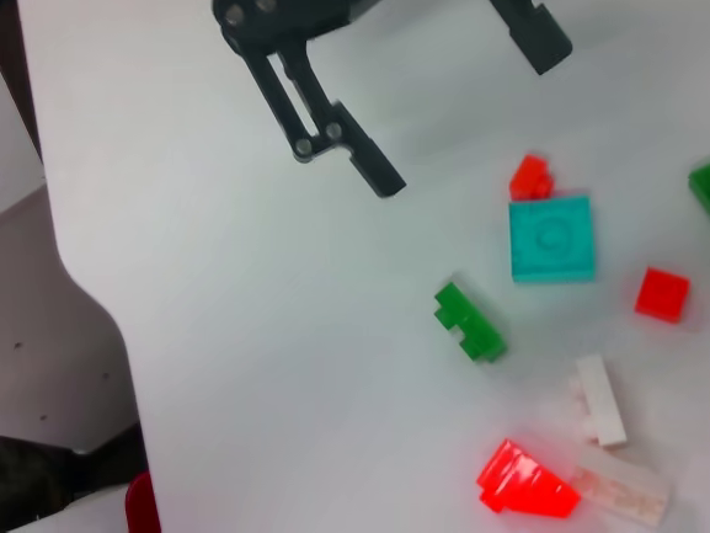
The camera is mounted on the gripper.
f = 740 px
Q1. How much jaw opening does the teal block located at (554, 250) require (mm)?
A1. 31 millimeters

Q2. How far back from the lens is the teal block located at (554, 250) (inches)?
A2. 11.3 inches

